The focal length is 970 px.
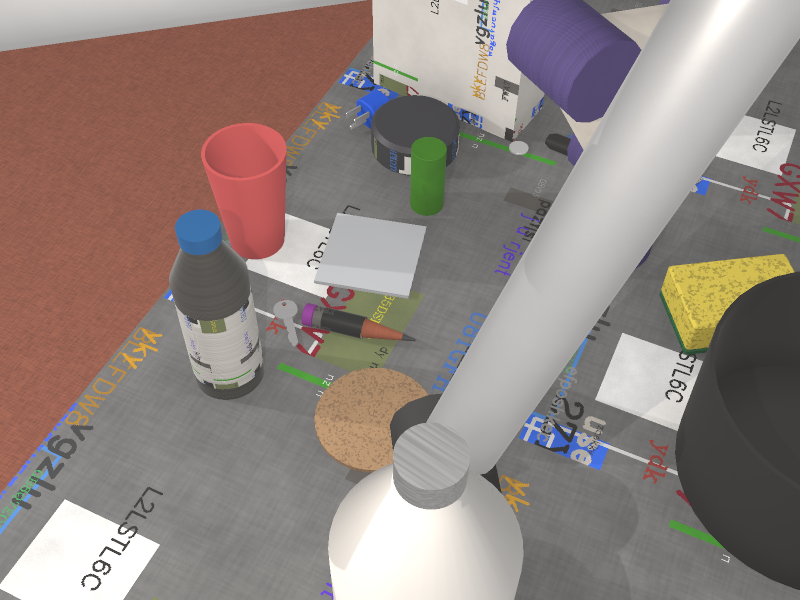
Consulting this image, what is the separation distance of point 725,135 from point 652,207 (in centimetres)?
3.9

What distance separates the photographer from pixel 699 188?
916 mm

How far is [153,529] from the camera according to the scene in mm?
691

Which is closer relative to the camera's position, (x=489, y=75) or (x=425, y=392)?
(x=425, y=392)

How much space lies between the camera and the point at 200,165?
210.6cm

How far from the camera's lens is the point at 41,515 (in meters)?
0.697

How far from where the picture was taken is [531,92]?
938 millimetres

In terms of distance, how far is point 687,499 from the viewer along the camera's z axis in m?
0.709

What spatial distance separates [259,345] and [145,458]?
12.0cm

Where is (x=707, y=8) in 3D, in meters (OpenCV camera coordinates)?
(0.103, -0.098, 0.325)

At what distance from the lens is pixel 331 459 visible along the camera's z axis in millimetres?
728

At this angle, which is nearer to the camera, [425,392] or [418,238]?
[425,392]

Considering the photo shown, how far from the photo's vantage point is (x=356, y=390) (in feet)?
2.501

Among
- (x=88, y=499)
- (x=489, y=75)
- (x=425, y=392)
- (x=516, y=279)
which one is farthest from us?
(x=489, y=75)

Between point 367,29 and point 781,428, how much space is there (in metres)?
1.890

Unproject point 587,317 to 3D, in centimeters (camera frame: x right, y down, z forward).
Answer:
(8.4, 0.8, 43.3)

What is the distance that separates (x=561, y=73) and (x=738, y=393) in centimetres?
30.4
